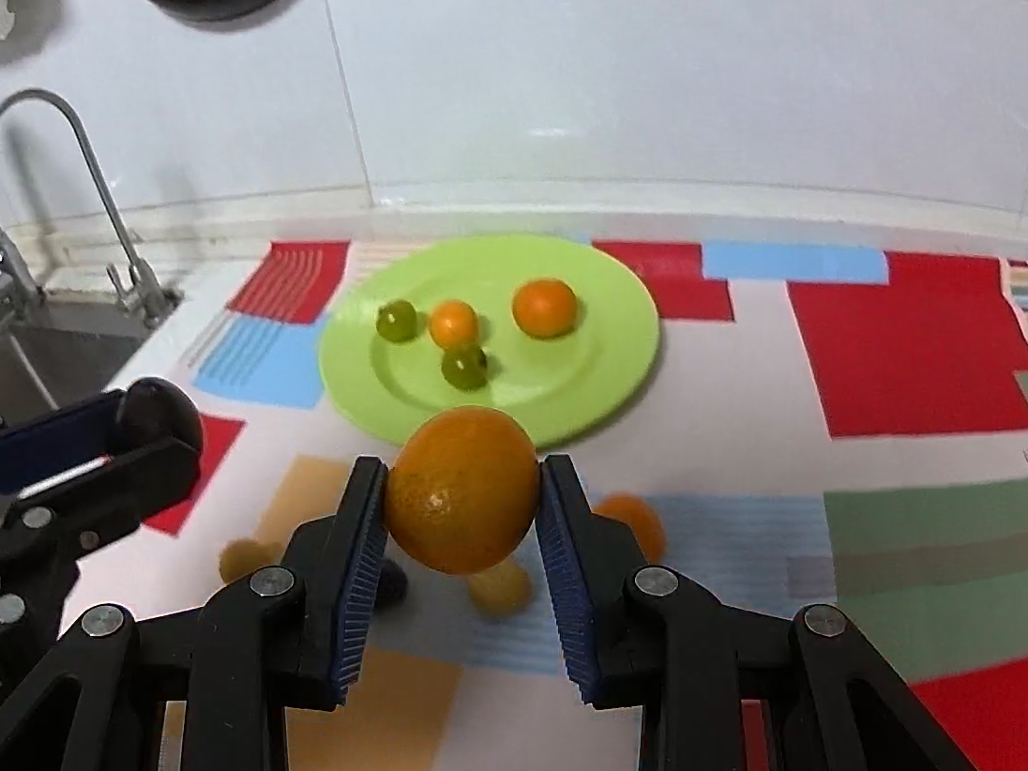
> Suppose you skip the yellow fruit at pixel (461, 491) except when it is farther from the camera than the small orange at pixel (544, 309). Do you skip the yellow fruit at pixel (461, 491)?
yes
> Would an on-camera flash light the yellow fruit at pixel (461, 491) less strongly than the small orange at pixel (544, 309)?
no
